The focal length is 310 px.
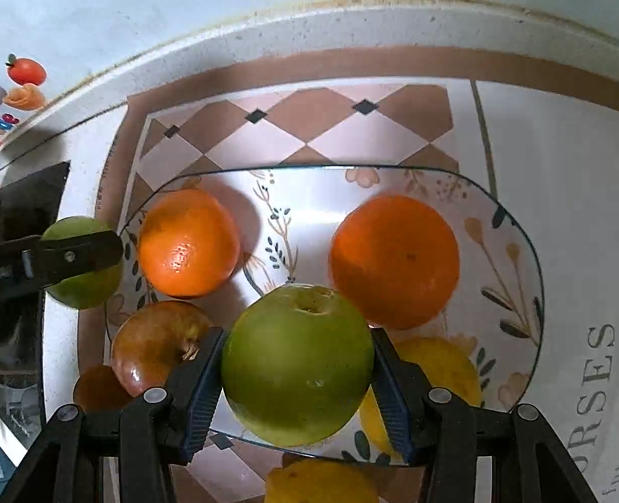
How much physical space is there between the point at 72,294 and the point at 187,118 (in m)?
0.179

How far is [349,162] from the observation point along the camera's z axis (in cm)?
19.6

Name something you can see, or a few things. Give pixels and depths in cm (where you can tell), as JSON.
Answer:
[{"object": "table", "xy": [576, 153]}, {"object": "glass serving plate", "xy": [491, 204]}, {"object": "green apple", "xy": [296, 363], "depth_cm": 8.5}, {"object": "checkered brown-and-cream mat", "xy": [298, 123], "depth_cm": 21.2}]

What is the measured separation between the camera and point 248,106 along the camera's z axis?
0.744 feet

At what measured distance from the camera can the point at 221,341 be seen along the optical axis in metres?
0.104

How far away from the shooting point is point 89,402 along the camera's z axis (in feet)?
0.521

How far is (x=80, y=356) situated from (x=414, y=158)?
32.7 centimetres

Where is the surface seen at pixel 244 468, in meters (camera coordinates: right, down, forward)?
(-0.043, 0.149, 0.174)

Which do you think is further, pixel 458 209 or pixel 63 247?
pixel 458 209

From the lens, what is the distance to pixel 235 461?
17.6cm

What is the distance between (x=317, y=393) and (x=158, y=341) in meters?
0.092

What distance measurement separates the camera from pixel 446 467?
5.0cm

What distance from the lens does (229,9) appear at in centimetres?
18.6

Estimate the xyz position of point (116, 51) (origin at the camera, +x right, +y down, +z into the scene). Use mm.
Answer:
(-183, -194, 213)

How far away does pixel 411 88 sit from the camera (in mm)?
196

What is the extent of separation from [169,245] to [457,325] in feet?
0.525

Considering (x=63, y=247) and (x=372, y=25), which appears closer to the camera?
(x=63, y=247)

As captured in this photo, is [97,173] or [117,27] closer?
[117,27]
